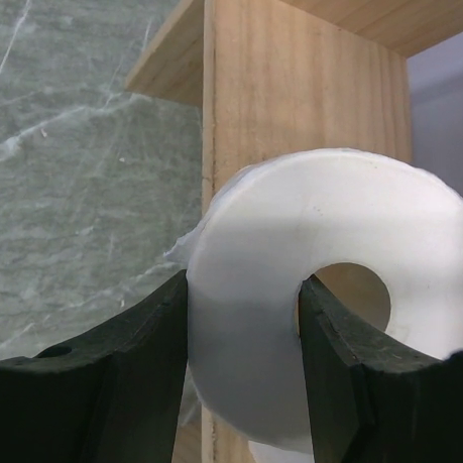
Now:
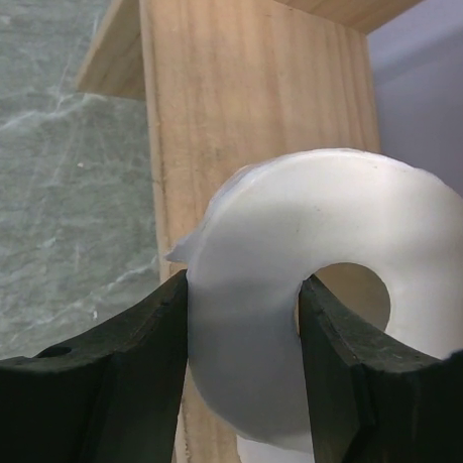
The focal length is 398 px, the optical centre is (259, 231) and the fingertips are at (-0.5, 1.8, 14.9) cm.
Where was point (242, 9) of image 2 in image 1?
[295, 26]
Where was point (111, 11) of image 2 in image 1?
[172, 19]
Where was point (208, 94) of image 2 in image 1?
[259, 102]
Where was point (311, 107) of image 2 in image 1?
[351, 121]
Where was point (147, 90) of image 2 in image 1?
[205, 94]
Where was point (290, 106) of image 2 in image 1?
[331, 119]
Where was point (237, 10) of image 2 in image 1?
[291, 27]
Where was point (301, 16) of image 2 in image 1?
[348, 36]
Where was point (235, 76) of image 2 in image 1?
[284, 87]
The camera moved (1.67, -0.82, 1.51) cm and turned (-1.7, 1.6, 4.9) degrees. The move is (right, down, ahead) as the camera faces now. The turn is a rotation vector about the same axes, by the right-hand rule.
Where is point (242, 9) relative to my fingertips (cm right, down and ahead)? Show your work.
In image 1: (295, 26)
Lens distortion: small
Corrected for the turn = (295, 26) rotated by (1.7, -1.6, -4.9) degrees = (266, 9)
Disparity in x = 266 - 242 = 24 px
Pixels from centre = 266 - 259 = 7 px
Depth = (focal length * move right - pixels from centre * move ahead) / disparity = (398 * 1.67 - 7 * 1.51) / 24 = (664.66 - 10.57) / 24 = 654.09 / 24 = 27.3 cm
Right of the camera: about -1.2 cm
Down from the camera: about -15.5 cm
From the fingertips = (right, down, depth) - fingertips = (-1.2, -15.5, 27.3) - (-0.5, 1.8, 14.9) = (-0.7, -17.3, 12.4) cm
Between the fingers? no
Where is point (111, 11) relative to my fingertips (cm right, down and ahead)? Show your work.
In image 1: (172, 19)
Lens distortion: small
Corrected for the turn = (172, 19) rotated by (1.7, -1.6, -4.9) degrees = (140, 11)
Disparity in x = 140 - 111 = 29 px
Pixels from centre = 140 - 259 = -119 px
Depth = (focal length * move right - pixels from centre * move ahead) / disparity = (398 * 1.67 - (-119) * 1.51) / 29 = (664.66 - (-179.69)) / 29 = 844.35 / 29 = 29.1 cm
Right of the camera: about -11.0 cm
Down from the camera: about -16.3 cm
From the fingertips = (right, down, depth) - fingertips = (-11.0, -16.3, 29.1) - (-0.5, 1.8, 14.9) = (-10.5, -18.1, 14.2) cm
Between the fingers? no
